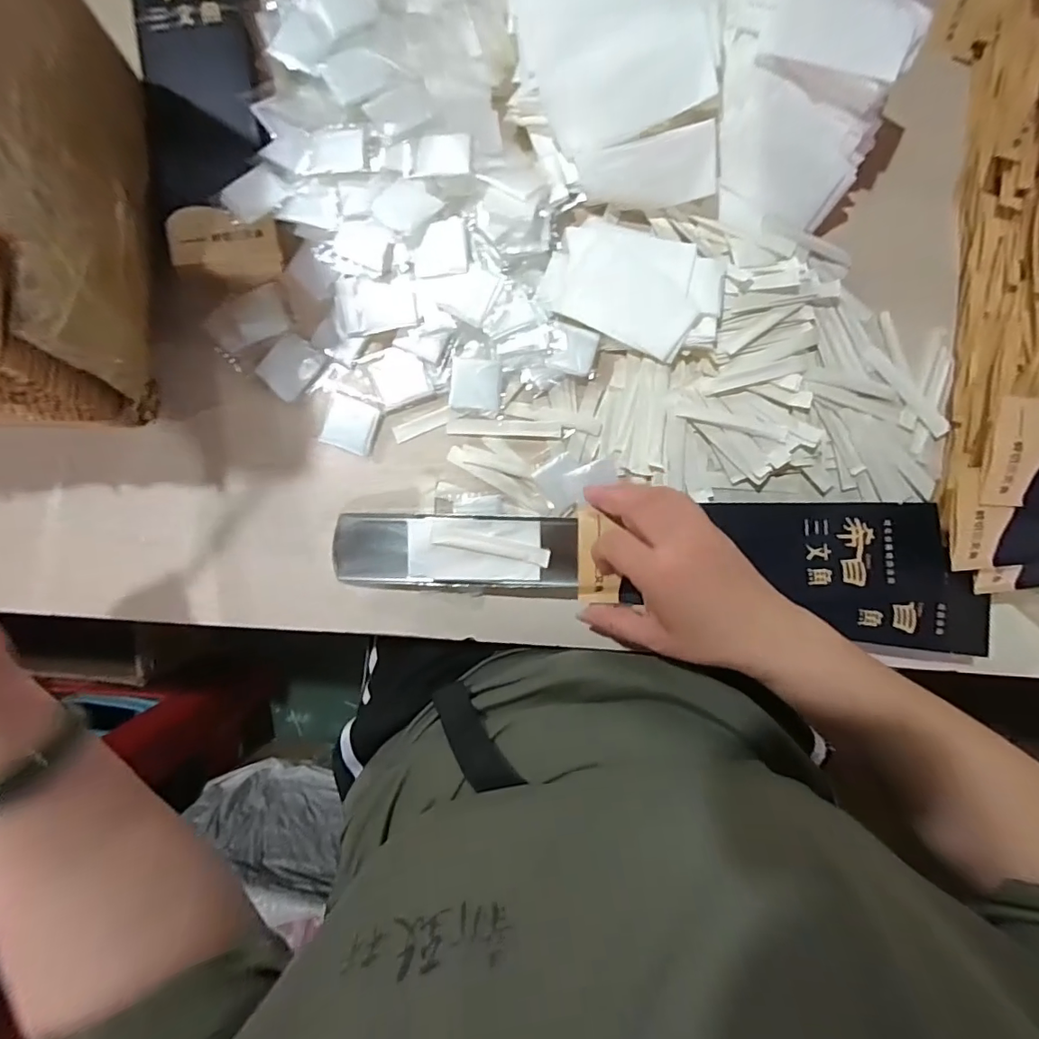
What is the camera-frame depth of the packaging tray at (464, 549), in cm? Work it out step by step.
Edge pixels: (332, 561), (623, 581)
Physical size across the line of sight ≈ 22.3 cm
Size in the image = √((623 − 332)² + (581 − 561)²) = 292 px
Focal length ≈ 510 px
Distance = focal length × physical size ÷ size in the image = 510 × 22.3 ÷ 292 = 38.9 cm
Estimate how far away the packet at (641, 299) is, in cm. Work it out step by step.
Edge pixels: (564, 237), (720, 310)
Physical size across the line of sight ≈ 13.4 cm
Size in the image = √((720 − 564)² + (310 − 237)²) = 172 px
Distance = focal length × physical size ÷ size in the image = 510 × 13.4 ÷ 172 = 39.7 cm
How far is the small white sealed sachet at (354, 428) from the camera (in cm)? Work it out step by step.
Edge pixels: (325, 416), (377, 433)
Physical size across the line of sight ≈ 4.3 cm
Size in the image = √((377 − 325)² + (433 − 416)²) = 55 px
Distance = focal length × physical size ÷ size in the image = 510 × 4.3 ÷ 55 = 39.9 cm
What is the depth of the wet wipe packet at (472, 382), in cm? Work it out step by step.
Edge pixels: (475, 357), (475, 415)
Physical size across the line of sight ≈ 4.5 cm
Size in the image = 415 − 357 = 58 px
Distance = focal length × physical size ÷ size in the image = 510 × 4.5 ÷ 58 = 39.6 cm
